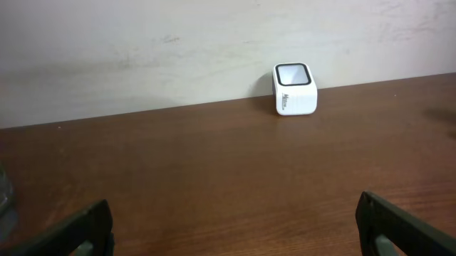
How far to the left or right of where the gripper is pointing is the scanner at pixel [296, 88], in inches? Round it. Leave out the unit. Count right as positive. 6
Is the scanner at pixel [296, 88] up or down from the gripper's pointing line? down
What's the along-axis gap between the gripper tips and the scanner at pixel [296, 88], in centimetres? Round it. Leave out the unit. 42
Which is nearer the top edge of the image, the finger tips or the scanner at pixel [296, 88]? the scanner at pixel [296, 88]
